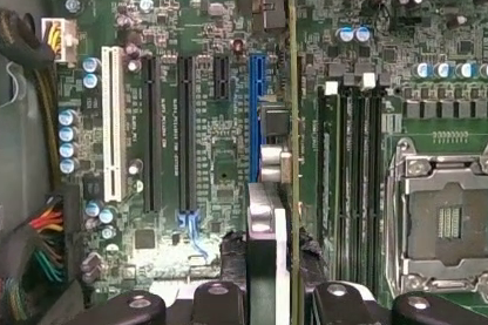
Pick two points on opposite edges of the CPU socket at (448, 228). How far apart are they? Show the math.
Actual size ~ 8.3 cm
Edge pixels: (448, 155), (448, 291)
Size in pixels = 291 - 155 = 136 px
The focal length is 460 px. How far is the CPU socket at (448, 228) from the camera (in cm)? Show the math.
Distance from the camera = focal length * actual size / size in pixels = 460 * 8.3 / 136 = 28.1 cm
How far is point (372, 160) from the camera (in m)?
0.272
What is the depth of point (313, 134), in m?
0.272
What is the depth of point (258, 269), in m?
0.133
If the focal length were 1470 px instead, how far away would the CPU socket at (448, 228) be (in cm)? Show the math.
Distance from the camera = focal length * actual size / size in pixels = 1470 * 8.3 / 136 = 89.7 cm
